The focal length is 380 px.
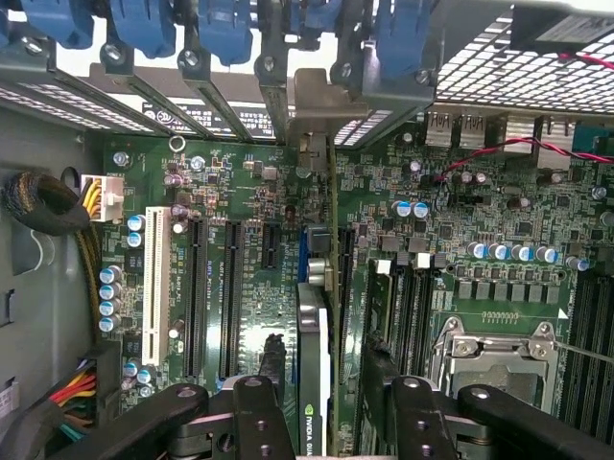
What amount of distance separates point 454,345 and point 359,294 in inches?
2.47

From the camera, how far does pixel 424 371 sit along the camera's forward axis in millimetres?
221

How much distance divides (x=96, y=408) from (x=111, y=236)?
9.1cm

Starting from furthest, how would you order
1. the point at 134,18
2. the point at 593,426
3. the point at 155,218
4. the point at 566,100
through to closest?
the point at 593,426, the point at 155,218, the point at 566,100, the point at 134,18

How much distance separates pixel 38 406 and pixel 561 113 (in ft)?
0.89

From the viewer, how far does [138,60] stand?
9.8 centimetres

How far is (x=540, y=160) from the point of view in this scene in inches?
7.24

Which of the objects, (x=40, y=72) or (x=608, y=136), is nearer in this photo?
(x=40, y=72)

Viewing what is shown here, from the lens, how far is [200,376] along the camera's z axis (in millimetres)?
218

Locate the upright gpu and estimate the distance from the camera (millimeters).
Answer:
(312,383), 151 millimeters

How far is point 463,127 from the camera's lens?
195mm

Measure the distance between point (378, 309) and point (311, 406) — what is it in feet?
0.21

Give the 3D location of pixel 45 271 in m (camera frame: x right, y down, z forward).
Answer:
(-0.123, 0.018, 0.176)

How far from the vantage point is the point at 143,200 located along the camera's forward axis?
209 mm

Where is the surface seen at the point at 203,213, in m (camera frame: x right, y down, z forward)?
(-0.057, -0.012, 0.211)

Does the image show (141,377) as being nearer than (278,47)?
No

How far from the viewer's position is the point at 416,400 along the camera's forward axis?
9.6 centimetres

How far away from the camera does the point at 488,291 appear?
8.51 inches
